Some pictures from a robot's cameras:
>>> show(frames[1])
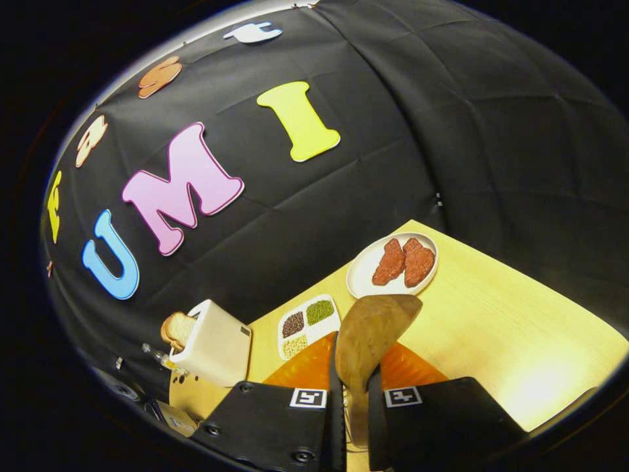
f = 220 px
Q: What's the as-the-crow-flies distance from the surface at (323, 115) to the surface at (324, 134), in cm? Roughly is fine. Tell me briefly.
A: Roughly 8 cm in a straight line.
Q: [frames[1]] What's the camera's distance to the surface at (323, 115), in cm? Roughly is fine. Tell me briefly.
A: Close to 55 cm.
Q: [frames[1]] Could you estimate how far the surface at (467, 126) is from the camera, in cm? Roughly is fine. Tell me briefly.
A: 45 cm from the camera.
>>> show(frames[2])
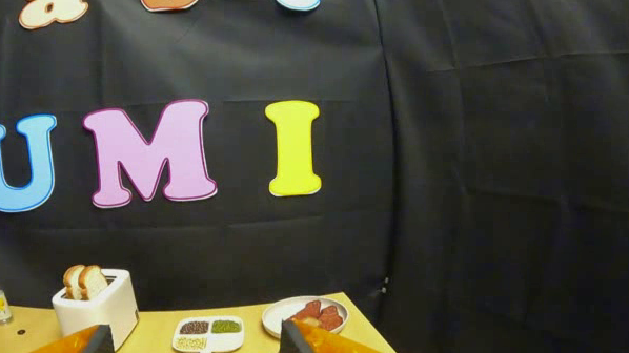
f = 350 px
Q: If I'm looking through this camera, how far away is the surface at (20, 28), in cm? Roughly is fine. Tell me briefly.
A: Approximately 64 cm.
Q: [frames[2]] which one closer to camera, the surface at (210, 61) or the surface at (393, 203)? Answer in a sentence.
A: The surface at (210, 61) is closer.
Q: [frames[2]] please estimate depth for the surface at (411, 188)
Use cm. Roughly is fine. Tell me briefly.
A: 114 cm, roughly.
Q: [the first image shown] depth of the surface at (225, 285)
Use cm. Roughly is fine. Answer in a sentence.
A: It's about 60 cm away.
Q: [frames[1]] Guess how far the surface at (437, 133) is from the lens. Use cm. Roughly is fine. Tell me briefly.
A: Somewhere near 55 cm.
